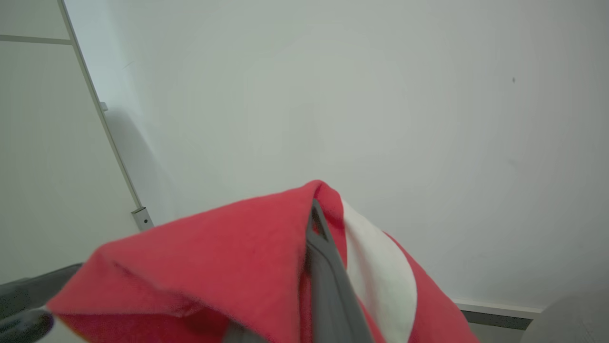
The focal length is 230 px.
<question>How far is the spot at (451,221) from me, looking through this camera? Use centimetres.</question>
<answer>53.4 centimetres</answer>
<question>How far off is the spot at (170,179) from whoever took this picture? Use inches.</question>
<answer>31.8 inches</answer>
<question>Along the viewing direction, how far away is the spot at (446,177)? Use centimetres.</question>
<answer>50.0 centimetres</answer>
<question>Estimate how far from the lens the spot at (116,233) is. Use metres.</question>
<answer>0.692 metres</answer>
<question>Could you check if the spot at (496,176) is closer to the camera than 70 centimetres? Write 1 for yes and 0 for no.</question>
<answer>1</answer>
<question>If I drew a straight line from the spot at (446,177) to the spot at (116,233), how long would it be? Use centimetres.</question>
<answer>91.7 centimetres</answer>
